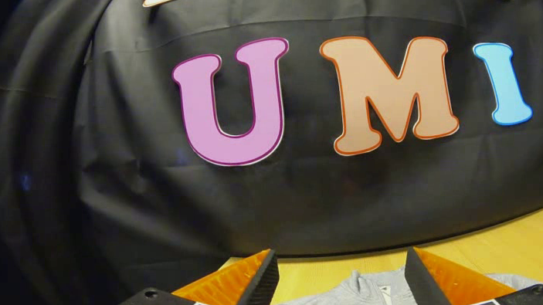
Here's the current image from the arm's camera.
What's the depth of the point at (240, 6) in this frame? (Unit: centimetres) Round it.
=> Its depth is about 60 cm.
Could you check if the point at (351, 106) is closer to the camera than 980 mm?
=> Yes
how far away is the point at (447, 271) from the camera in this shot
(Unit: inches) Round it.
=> 3 in.
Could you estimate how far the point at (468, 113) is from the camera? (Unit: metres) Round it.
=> Maybe 0.49 m.
